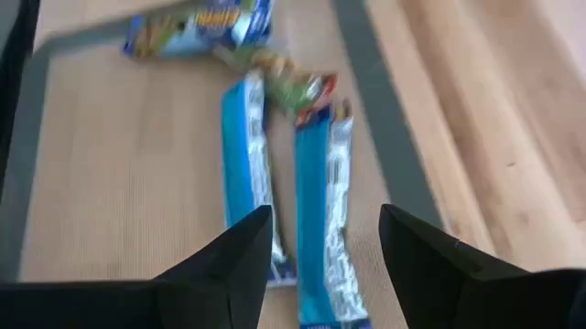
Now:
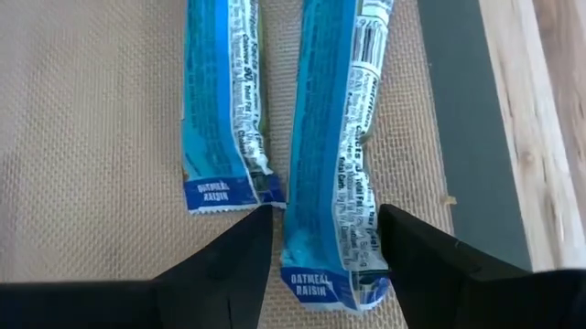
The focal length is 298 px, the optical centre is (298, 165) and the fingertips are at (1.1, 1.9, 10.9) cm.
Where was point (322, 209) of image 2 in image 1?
[319, 281]
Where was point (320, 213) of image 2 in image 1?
[319, 284]
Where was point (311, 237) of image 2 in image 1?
[315, 301]
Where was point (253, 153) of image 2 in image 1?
[273, 250]
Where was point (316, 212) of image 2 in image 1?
[316, 284]
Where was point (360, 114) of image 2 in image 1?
[336, 217]
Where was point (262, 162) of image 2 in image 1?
[279, 254]
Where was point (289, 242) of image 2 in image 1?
[302, 307]
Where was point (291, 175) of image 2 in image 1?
[299, 261]
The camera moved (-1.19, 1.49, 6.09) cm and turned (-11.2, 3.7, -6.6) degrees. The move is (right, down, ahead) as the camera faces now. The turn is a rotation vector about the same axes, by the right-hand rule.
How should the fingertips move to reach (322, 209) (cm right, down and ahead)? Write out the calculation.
In image 1: (319, 281)
Lens distortion: small
Without the rotation = (319, 281) rotated by (11.2, -3.7, 6.6) degrees = (290, 218)
Parallax in x = 290 − 322 = -32 px
Pixels from centre = 290 − 298 = -8 px
Depth = (focal length × move right − pixels from centre × move ahead) ÷ parallax = (298 × (-1.19) − (-8) × 6.09) ÷ (-32) = (-354.62 − (-48.72)) ÷ (-32) = -305.9 ÷ (-32) = 9.6 cm
Right of the camera = (x − centre x) × depth ÷ focal length = (322 − 298) × 9.6 ÷ 298 = 0.8 cm
Down from the camera = (y − centre y) × depth ÷ focal length = (209 − 165) × 9.6 ÷ 298 = 1.4 cm
From the fingertips = (right, down, depth) − fingertips = (0.8, 1.4, 9.6) − (1.1, 1.9, 10.9) = (-0.3, -0.5, -1.3) cm
Would the fingertips close on that exact spot? yes
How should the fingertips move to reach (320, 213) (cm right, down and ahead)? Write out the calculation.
In image 1: (319, 284)
Lens distortion: small
Without the rotation = (319, 284) rotated by (11.2, -3.7, 6.6) degrees = (289, 221)
Parallax in x = 289 − 320 = -31 px
Pixels from centre = 289 − 298 = -9 px
Depth = (focal length × move right − pixels from centre × move ahead) ÷ parallax = (298 × (-1.19) − (-9) × 6.09) ÷ (-31) = (-354.62 − (-54.81)) ÷ (-31) = -299.81 ÷ (-31) = 9.7 cm
Right of the camera = (x − centre x) × depth ÷ focal length = (320 − 298) × 9.7 ÷ 298 = 0.7 cm
Down from the camera = (y − centre y) × depth ÷ focal length = (213 − 165) × 9.7 ÷ 298 = 1.6 cm
From the fingertips = (right, down, depth) − fingertips = (0.7, 1.6, 9.7) − (1.1, 1.9, 10.9) = (-0.4, -0.3, -1.2) cm
Would the fingertips close on that exact spot? yes
